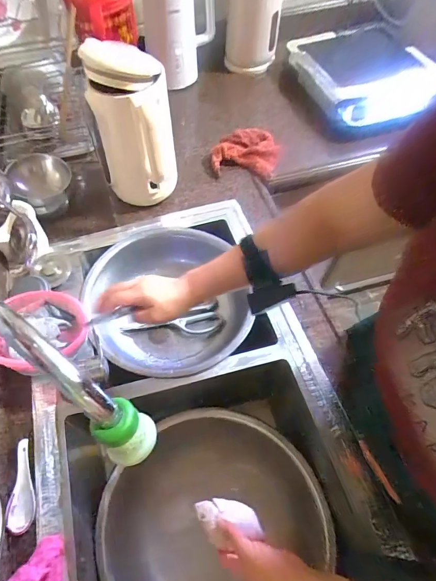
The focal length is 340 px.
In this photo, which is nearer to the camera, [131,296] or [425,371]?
[425,371]

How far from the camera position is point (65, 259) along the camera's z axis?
685mm

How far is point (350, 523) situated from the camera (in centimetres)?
48.9

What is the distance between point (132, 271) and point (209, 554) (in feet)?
1.87

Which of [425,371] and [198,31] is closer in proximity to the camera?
[425,371]

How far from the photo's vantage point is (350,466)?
518mm

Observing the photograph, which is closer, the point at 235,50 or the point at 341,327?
the point at 341,327

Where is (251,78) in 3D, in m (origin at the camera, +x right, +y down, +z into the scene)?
(0.092, -0.635, 1.118)

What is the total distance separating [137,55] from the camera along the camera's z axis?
59.0 cm

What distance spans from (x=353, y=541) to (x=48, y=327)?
1.888 feet

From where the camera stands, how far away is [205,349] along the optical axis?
27.54 inches

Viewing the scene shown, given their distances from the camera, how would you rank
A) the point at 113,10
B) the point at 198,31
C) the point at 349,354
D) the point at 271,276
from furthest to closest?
the point at 198,31 > the point at 113,10 > the point at 349,354 > the point at 271,276

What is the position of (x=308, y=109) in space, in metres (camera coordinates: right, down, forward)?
(0.236, -0.478, 0.999)

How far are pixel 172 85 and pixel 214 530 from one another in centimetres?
114.0

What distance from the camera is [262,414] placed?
2.069 ft

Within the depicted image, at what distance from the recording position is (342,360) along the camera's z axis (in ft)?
1.97

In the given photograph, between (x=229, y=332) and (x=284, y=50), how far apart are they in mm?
928

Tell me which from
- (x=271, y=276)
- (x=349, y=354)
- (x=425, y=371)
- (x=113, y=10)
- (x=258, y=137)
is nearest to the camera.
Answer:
(x=425, y=371)

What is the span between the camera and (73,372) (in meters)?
0.49

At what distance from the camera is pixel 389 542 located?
1.434 ft

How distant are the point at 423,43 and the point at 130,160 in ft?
3.03

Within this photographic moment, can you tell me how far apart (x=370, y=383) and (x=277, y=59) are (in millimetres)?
1024

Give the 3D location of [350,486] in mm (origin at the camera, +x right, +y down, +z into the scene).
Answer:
(197, 298, 511)
